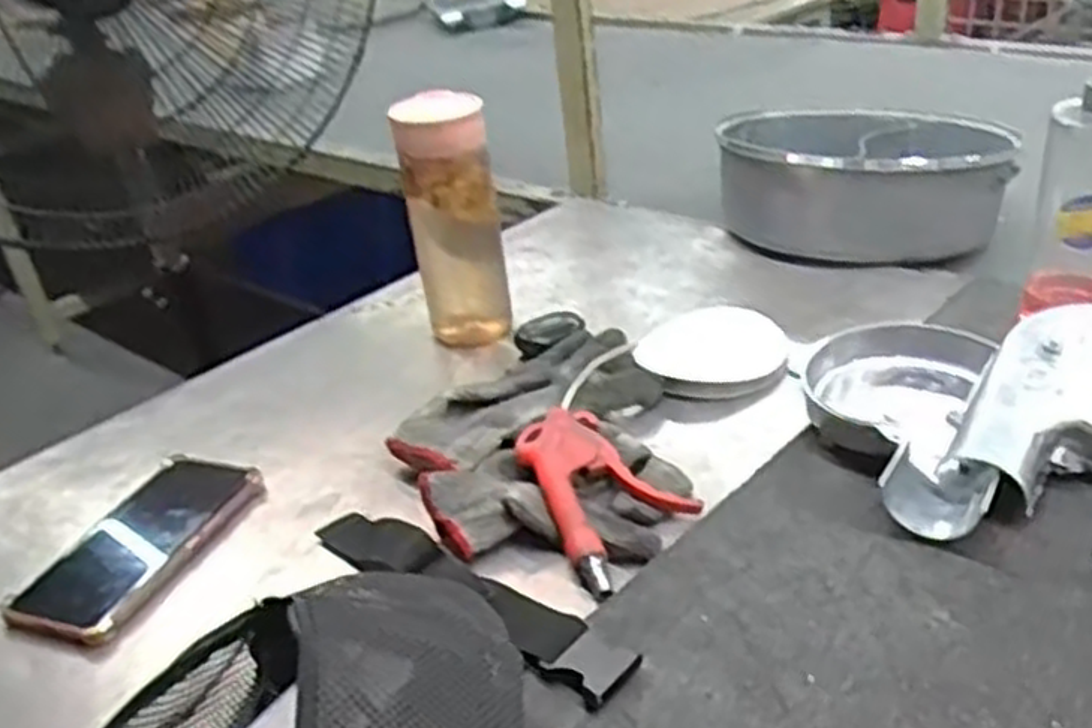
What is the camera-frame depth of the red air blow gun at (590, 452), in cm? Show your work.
Edge pixels: (515, 441), (703, 507)
Physical span parallel to the image plane ≈ 12.7 cm
Apparent span = √((703 − 515)² + (507 − 441)²) = 199 px
Focal length ≈ 1030 px
Distance = focal length × physical span / apparent span = 1030 × 12.7 / 199 = 65.7 cm
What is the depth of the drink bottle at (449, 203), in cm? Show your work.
Edge pixels: (433, 89), (470, 348)
Physical span parallel to the image plane ≈ 21.1 cm
Apparent span = √((470 − 433)² + (348 − 89)²) = 262 px
Distance = focal length × physical span / apparent span = 1030 × 21.1 / 262 = 83.0 cm
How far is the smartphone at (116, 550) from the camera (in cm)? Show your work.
Edge pixels: (42, 633), (239, 464)
Physical span parallel to the image plane ≈ 16.8 cm
Apparent span = √((239 − 42)² + (633 − 464)²) = 260 px
Distance = focal length × physical span / apparent span = 1030 × 16.8 / 260 = 66.6 cm
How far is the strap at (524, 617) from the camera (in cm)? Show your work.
Edge pixels: (340, 517), (619, 687)
Physical span parallel to the image plane ≈ 19.1 cm
Apparent span = √((619 − 340)² + (687 − 517)²) = 327 px
Distance = focal length × physical span / apparent span = 1030 × 19.1 / 327 = 60.2 cm
